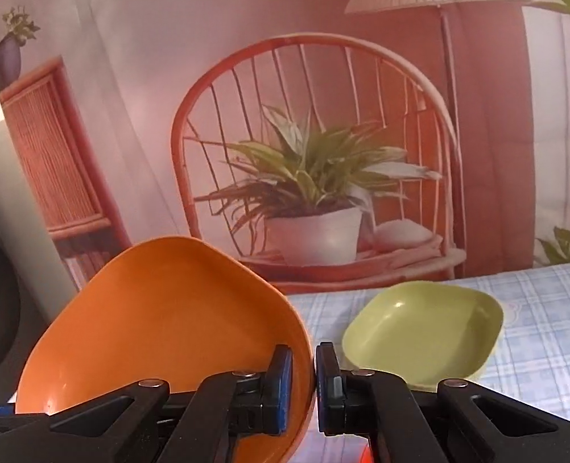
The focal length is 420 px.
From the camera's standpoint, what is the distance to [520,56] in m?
0.447

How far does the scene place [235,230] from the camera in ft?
2.144

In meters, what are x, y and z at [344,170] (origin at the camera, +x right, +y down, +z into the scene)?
(0.080, -0.083, 0.573)

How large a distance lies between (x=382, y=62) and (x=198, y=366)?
44.8 centimetres

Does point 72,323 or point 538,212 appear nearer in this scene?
point 72,323

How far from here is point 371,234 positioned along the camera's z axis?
23.99 inches

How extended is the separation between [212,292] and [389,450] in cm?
13.5

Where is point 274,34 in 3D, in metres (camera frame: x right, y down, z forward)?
(-0.015, -0.251, 0.503)

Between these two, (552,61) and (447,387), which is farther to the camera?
(552,61)

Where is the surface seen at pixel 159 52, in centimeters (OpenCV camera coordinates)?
(-17.7, -25.2, 54.3)

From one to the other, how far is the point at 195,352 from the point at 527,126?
0.516 metres

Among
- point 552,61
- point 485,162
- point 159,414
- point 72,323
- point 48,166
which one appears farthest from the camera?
point 48,166

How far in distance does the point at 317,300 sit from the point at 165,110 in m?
0.342

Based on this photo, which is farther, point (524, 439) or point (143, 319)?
point (143, 319)

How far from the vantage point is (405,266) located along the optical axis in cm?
62.1

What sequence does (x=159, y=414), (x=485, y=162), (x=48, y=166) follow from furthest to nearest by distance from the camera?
(x=48, y=166) > (x=485, y=162) > (x=159, y=414)

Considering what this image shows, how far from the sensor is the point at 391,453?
61 millimetres

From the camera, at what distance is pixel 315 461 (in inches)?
12.35

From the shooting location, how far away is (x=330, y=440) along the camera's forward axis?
1.080ft

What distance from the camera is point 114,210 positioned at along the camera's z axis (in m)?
0.680

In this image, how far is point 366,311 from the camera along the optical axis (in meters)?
0.433

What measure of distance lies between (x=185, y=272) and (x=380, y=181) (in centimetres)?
42.4

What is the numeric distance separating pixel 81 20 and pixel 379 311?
1.922 feet
